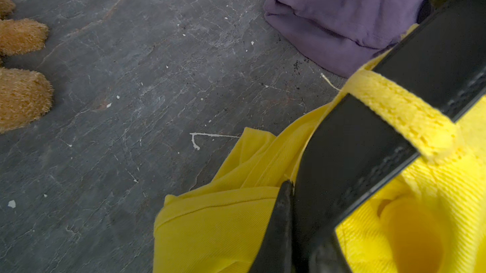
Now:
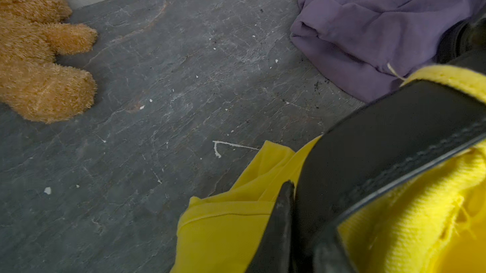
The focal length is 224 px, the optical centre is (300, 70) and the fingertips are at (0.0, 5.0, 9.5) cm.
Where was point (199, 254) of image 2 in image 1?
[178, 254]
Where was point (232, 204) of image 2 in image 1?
[210, 196]
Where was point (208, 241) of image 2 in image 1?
[188, 238]
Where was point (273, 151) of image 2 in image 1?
[254, 138]
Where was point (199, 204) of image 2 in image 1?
[175, 202]
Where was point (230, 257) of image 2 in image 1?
[209, 252]
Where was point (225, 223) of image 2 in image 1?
[204, 218]
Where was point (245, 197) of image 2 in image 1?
[226, 187]
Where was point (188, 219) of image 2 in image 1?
[164, 218]
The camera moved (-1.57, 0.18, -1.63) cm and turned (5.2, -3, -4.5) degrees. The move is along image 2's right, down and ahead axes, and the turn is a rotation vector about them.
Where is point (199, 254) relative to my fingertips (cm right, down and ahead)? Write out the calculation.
Same point in image 1: (178, 254)
Lens distortion: small
Corrected for the turn = (178, 254) rotated by (-5.2, 3, 4.5) degrees = (168, 274)
Parallax in x = 168 − 199 = -31 px
Pixels from centre = 168 − 300 = -132 px
Depth = (focal length × move right − pixels from centre × move ahead) ÷ parallax = (224 × (-1.57) − (-132) × (-1.63)) ÷ (-31) = (-351.68 − 215.16) ÷ (-31) = -566.84 ÷ (-31) = 18.3 cm
Right of the camera ≈ -8.3 cm
Down from the camera ≈ 14.1 cm
Offset = (right, down, depth) − fingertips = (-8.3, 14.1, 18.3) − (0.0, 5.0, 9.5) = (-8.3, 9.1, 8.8) cm
Between the fingers? no
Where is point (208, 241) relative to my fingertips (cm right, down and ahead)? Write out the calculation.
Same point in image 1: (188, 238)
Lens distortion: small
Corrected for the turn = (188, 238) rotated by (-5.2, 3, 4.5) degrees = (181, 257)
Parallax in x = 181 − 208 = -27 px
Pixels from centre = 181 − 300 = -119 px
Depth = (focal length × move right − pixels from centre × move ahead) ÷ parallax = (224 × (-1.57) − (-119) × (-1.63)) ÷ (-27) = (-351.68 − 193.97) ÷ (-27) = -545.65 ÷ (-27) = 20.2 cm
Right of the camera ≈ -8.3 cm
Down from the camera ≈ 14.4 cm
Offset = (right, down, depth) − fingertips = (-8.3, 14.4, 20.2) − (0.0, 5.0, 9.5) = (-8.3, 9.4, 10.7) cm
Between the fingers? no
